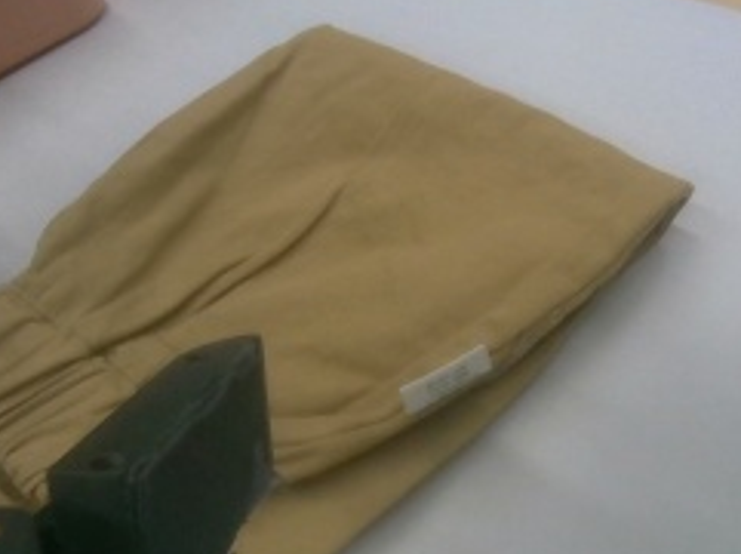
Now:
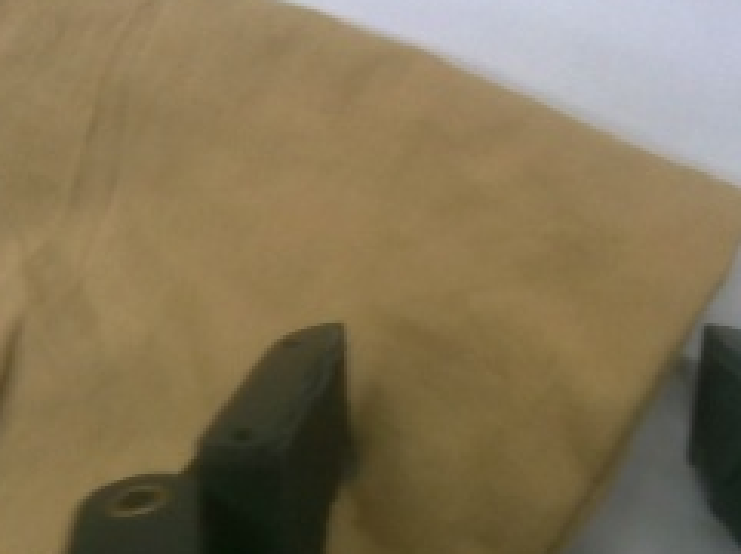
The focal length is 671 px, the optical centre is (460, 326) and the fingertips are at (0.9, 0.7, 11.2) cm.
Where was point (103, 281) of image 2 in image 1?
[380, 183]
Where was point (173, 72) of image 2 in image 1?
[437, 107]
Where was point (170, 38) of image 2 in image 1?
[438, 94]
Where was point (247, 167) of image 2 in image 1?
[464, 150]
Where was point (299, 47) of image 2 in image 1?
[494, 106]
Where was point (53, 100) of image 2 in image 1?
[377, 109]
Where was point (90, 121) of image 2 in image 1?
[391, 121]
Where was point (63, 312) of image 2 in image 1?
[358, 190]
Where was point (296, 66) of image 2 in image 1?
[493, 112]
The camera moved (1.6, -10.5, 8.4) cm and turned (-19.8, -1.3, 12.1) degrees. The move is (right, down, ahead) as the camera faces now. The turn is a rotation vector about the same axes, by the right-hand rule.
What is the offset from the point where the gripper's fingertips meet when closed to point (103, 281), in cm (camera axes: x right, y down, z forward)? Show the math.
Match in image 1: (380, 183)
Lens distortion: small
Without the rotation = (380, 183) rotated by (19.8, 1.3, -12.1) degrees = (326, -65)
Parallax in y = -65 - 281 = -346 px
Pixels from centre = -65 - 326 = -391 px
Depth = (focal length × move down - pixels from centre × move ahead) / parallax = (671 × (-10.5) - (-391) × 8.4) / (-346) = (-7045.5 - (-3284.4)) / (-346) = -3761.1 / (-346) = 10.9 cm
Right of the camera = (x - centre x) × depth / focal length = (103 - 460) × 10.9 / 671 = -5.8 cm
Down from the camera = (y - centre y) × depth / focal length = (281 - 326) × 10.9 / 671 = -0.7 cm
From the fingertips = (right, down, depth) - fingertips = (-5.8, -0.7, 10.9) - (0.9, 0.7, 11.2) = (-6.7, -1.4, -0.3) cm
Between the fingers? no
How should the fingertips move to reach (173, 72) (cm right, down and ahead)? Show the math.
Match in image 1: (437, 107)
Lens distortion: small
Without the rotation = (437, 107) rotated by (19.8, 1.3, -12.1) degrees = (367, -182)
Parallax in y = -182 - 72 = -254 px
Pixels from centre = -182 - 326 = -508 px
Depth = (focal length × move down - pixels from centre × move ahead) / parallax = (671 × (-10.5) - (-508) × 8.4) / (-254) = (-7045.5 - (-4267.2)) / (-254) = -2778.3 / (-254) = 10.9 cm
Right of the camera = (x - centre x) × depth / focal length = (173 - 460) × 10.9 / 671 = -4.7 cm
Down from the camera = (y - centre y) × depth / focal length = (72 - 326) × 10.9 / 671 = -4.1 cm
From the fingertips = (right, down, depth) - fingertips = (-4.7, -4.1, 10.9) - (0.9, 0.7, 11.2) = (-5.6, -4.8, -0.3) cm
Between the fingers? no
